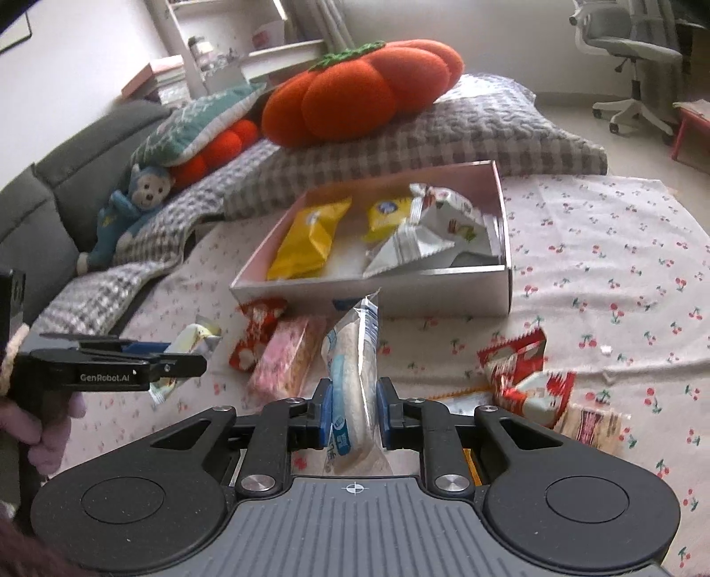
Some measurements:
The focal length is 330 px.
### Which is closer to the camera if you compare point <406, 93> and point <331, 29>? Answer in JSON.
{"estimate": "point <406, 93>"}

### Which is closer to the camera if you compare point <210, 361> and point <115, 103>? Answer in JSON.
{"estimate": "point <210, 361>"}

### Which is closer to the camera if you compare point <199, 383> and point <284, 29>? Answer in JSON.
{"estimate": "point <199, 383>"}

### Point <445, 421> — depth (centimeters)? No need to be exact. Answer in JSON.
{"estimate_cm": 8}

